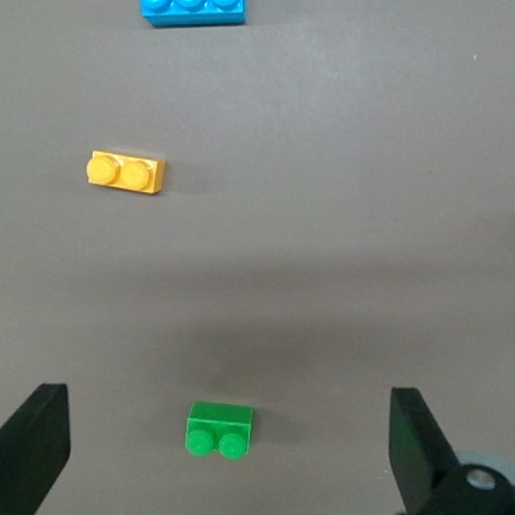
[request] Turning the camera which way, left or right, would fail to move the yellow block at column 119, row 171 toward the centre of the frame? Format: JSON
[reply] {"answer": "right"}
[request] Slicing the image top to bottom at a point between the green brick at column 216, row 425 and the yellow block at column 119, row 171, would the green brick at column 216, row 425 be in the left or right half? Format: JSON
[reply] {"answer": "right"}
